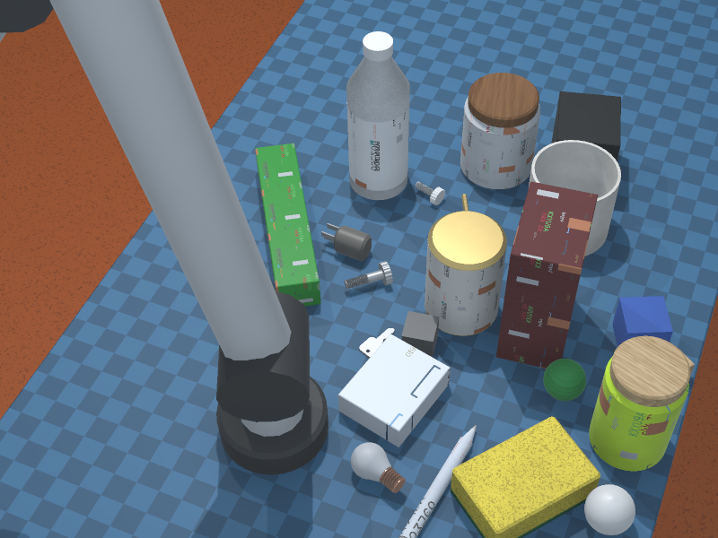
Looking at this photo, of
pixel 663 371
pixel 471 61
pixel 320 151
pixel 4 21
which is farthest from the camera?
pixel 471 61

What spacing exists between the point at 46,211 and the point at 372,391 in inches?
49.11

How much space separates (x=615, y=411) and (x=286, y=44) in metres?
0.68

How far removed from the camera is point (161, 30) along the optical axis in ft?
2.15

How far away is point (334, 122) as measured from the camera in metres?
1.29

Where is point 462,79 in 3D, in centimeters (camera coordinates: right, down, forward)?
(12.6, -23.1, 133.5)

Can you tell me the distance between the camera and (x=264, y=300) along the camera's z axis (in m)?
0.85

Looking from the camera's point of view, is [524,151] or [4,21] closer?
[4,21]

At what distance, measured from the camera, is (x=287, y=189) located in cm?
117.0

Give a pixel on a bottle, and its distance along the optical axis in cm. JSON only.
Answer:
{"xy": [378, 121], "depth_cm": 111.9}

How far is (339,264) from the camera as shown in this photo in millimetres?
1152

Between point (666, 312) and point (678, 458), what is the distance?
0.75 meters

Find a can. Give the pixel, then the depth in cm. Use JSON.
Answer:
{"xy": [464, 272], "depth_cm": 100.9}

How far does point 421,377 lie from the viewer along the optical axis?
1024mm

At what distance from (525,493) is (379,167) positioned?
1.309 ft

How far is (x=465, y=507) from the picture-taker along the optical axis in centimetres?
96.1

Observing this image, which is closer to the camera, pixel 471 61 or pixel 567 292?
pixel 567 292

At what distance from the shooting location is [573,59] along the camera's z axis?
1.35m

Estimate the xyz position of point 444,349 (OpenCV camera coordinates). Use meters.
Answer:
(0.084, 0.079, 1.081)
